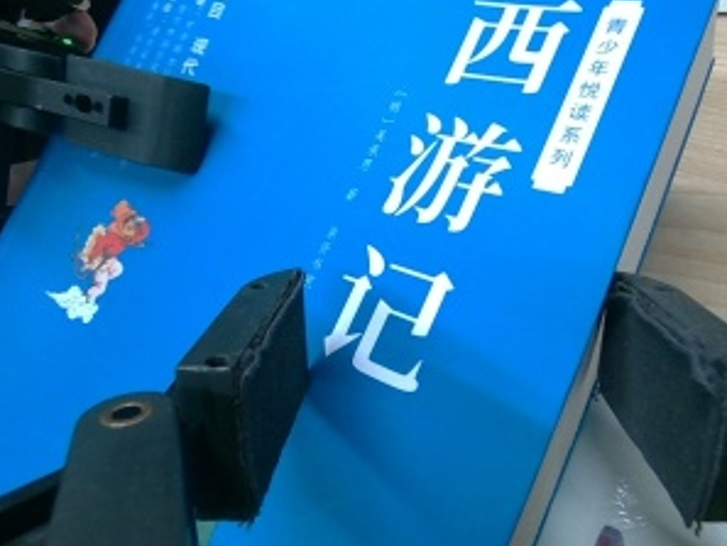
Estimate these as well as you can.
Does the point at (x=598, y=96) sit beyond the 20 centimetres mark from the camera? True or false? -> False
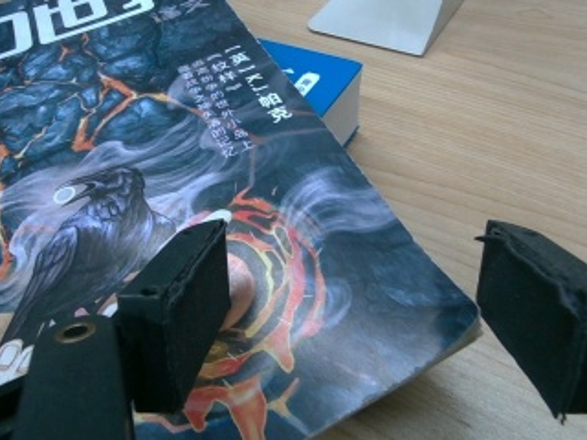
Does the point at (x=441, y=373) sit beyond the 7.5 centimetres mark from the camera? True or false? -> True
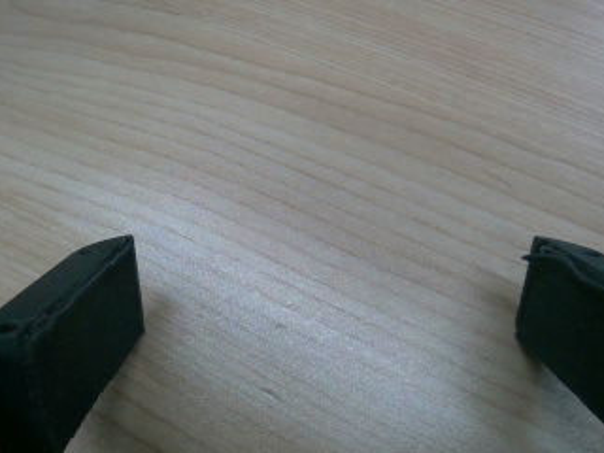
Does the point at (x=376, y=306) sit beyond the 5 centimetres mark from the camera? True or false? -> True
